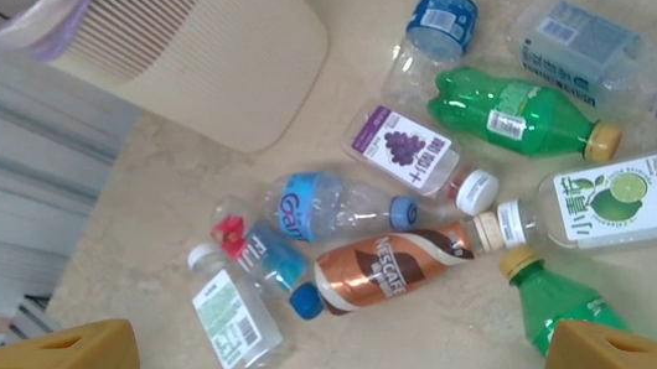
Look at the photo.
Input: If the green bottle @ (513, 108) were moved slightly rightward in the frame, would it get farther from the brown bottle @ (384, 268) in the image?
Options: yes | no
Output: yes
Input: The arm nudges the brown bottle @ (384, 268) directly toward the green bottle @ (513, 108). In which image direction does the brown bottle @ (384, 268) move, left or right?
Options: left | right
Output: right
